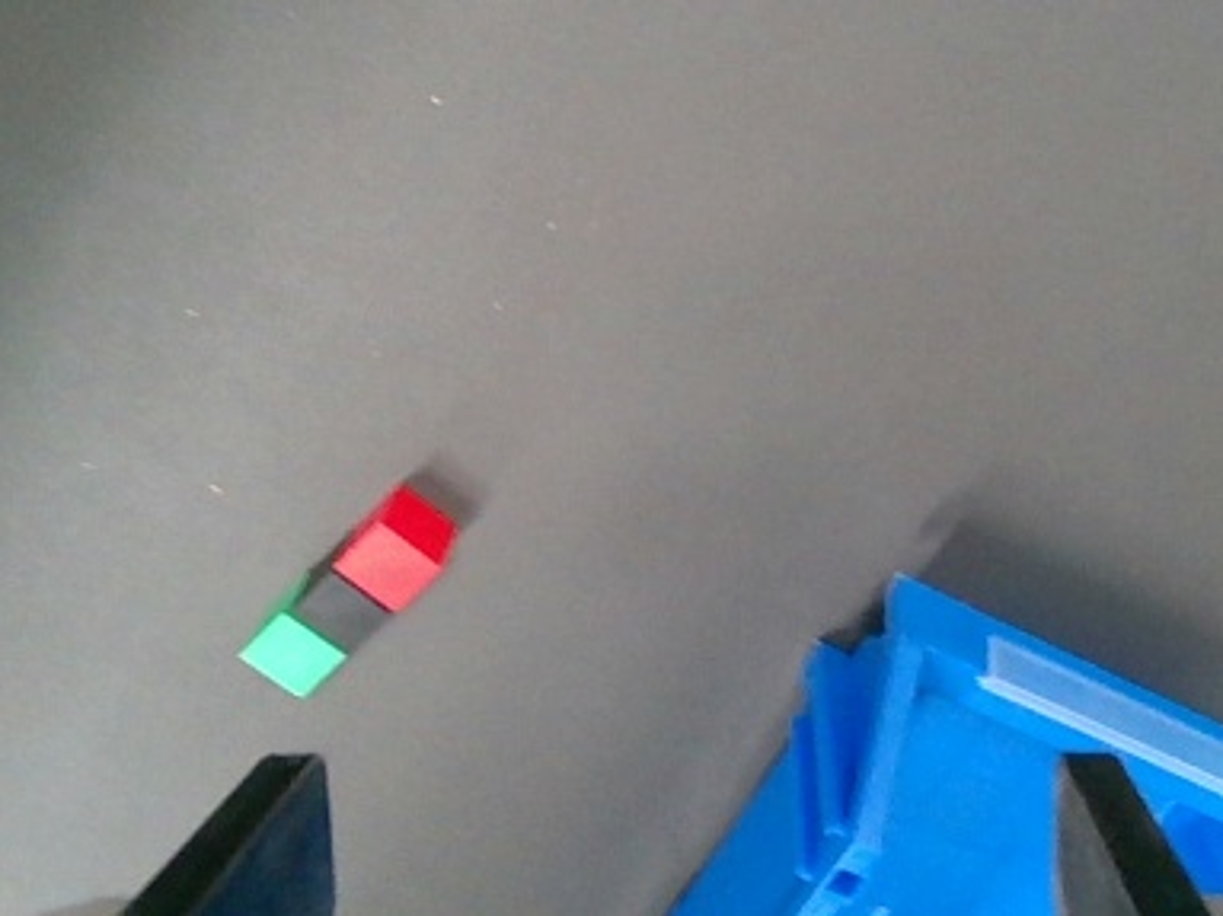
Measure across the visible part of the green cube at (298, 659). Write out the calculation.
Physical span ~ 3.7 cm
Edge pixels: (260, 632), (325, 679)
Apparent span = sqrt((325 - 260)**2 + (679 - 632)**2) = 80 px
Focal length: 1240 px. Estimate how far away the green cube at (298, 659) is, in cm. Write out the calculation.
Distance = focal length * physical span / apparent span = 1240 * 3.7 / 80 = 57.4 cm
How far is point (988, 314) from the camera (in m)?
0.56
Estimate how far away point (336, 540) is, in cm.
59.0
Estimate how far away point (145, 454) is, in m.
0.57
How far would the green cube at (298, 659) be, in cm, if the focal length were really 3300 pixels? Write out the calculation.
Distance = focal length * physical span / apparent span = 3300 * 3.7 / 80 = 152.6 cm
